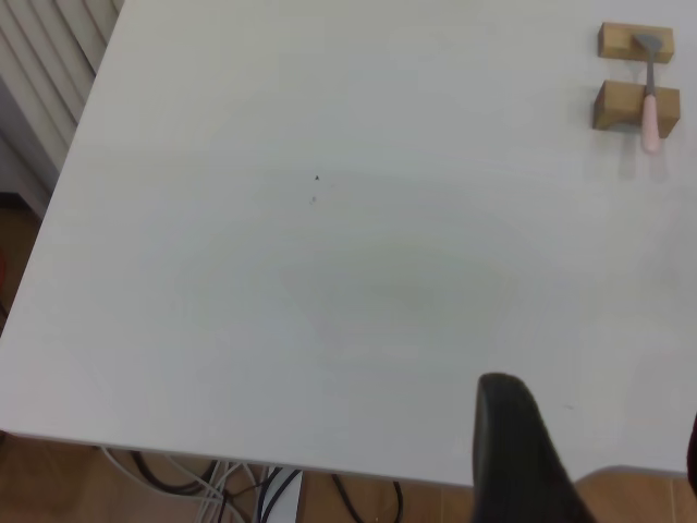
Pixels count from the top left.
- Ranking pixel [172, 396] and pixel [32, 497] by distance from the camera, which comes out farther?
- pixel [32, 497]
- What's the distance from my viewpoint to pixel [340, 306]? (in mm)
- 505 mm
- I'd like the distance from the camera to pixel [70, 502]. (in mm)
- 1483 mm
